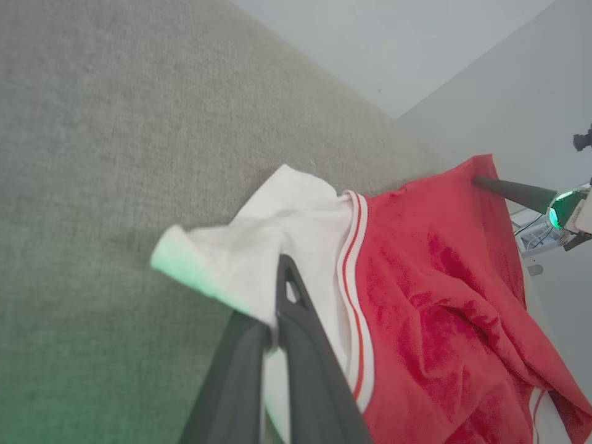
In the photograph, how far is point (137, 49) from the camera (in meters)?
0.162

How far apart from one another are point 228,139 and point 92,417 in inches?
5.59

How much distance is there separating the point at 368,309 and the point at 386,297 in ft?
0.069

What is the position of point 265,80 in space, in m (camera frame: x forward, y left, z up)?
(0.225, 0.023, 0.107)

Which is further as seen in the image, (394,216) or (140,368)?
(394,216)

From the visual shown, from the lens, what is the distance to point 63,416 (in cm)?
9.0

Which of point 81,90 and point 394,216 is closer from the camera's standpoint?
point 81,90

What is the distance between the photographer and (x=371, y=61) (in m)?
0.541

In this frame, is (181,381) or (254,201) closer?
(181,381)

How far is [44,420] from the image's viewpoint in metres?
0.087

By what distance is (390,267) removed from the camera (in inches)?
8.28

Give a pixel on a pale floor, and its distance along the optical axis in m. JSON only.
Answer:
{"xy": [409, 37], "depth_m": 0.510}

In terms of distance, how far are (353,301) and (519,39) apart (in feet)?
2.252

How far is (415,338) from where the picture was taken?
193mm

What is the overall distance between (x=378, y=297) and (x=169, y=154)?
14.6 centimetres

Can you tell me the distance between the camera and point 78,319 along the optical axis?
0.101 m

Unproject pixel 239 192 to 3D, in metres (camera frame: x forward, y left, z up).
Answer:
(0.164, 0.031, 0.016)

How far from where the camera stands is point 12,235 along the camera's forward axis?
96 mm

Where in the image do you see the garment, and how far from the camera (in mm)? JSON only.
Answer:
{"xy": [438, 296], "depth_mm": 227}
